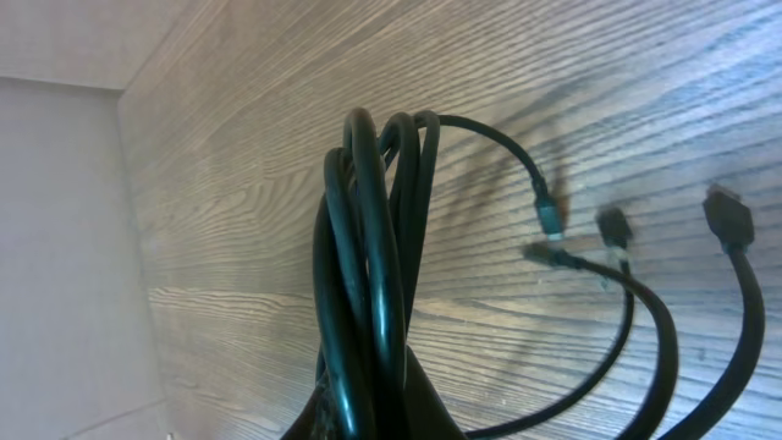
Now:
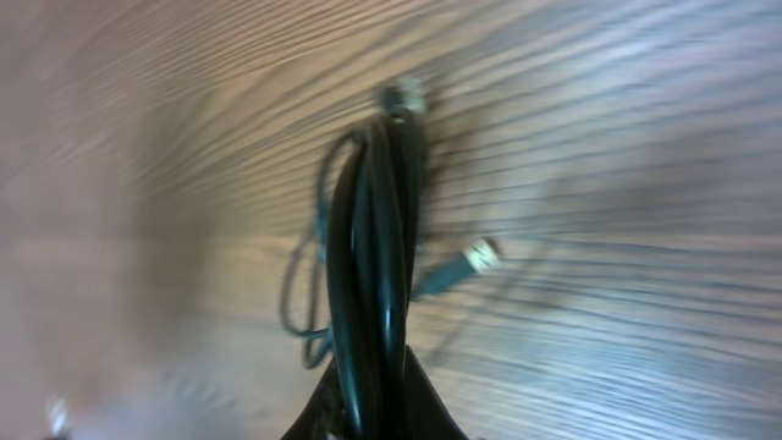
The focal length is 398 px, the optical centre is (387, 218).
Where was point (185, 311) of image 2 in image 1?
[306, 367]
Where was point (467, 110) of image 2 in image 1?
[641, 172]
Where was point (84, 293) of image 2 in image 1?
[208, 343]
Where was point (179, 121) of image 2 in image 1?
[313, 186]
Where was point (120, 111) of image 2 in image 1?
[256, 178]
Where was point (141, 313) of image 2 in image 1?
[261, 366]
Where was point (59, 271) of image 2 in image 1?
[186, 321]
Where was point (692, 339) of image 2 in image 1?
out of view
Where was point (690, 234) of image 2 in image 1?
out of view
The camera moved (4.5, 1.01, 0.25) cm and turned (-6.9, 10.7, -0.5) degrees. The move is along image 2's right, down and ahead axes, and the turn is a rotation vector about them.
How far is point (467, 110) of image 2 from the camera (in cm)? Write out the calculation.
In image 1: (641, 172)
Lens distortion: small
Without the rotation = (641, 172) rotated by (6.9, -10.7, 0.5) degrees = (551, 131)
Parallax in x = 551 − 467 = 84 px
Pixels from centre = 551 − 387 = 164 px
Depth = (focal length × move right − pixels from centre × move ahead) ÷ parallax = (398 × 4.5 − 164 × 0.25) ÷ 84 = (1791 − 41) ÷ 84 = 1750 ÷ 84 = 20.8 cm
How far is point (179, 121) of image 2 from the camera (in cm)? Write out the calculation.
In image 1: (313, 186)
Lens distortion: small
Without the rotation = (313, 186) rotated by (6.9, -10.7, 0.5) degrees = (231, 133)
Parallax in x = 231 − 179 = 52 px
Pixels from centre = 231 − 387 = -156 px
Depth = (focal length × move right − pixels from centre × move ahead) ÷ parallax = (398 × 4.5 − (-156) × 0.25) ÷ 52 = (1791 − (-39)) ÷ 52 = 1830 ÷ 52 = 35.2 cm
